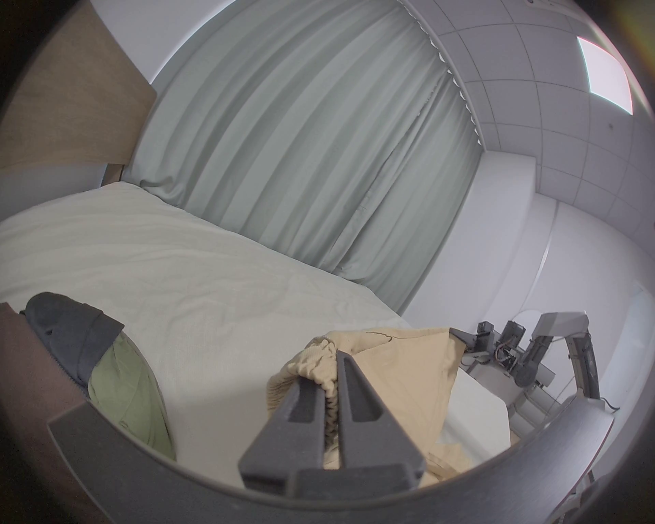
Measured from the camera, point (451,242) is 1.90 metres away.
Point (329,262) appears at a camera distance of 1.37 metres.
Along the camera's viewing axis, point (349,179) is 1.15 metres out.
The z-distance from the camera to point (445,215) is 1.78 metres.
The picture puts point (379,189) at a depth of 1.24 metres.
